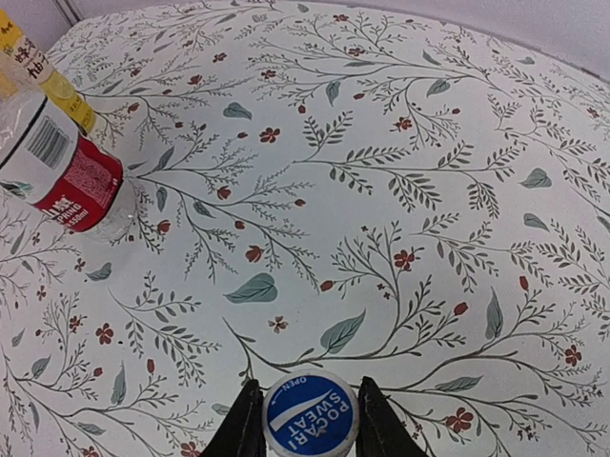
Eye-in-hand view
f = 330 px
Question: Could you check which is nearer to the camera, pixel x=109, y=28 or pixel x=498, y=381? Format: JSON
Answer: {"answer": "pixel x=498, y=381"}

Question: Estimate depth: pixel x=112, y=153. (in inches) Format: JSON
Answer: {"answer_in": 10.8}

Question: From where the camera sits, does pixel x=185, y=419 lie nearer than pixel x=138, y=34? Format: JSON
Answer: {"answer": true}

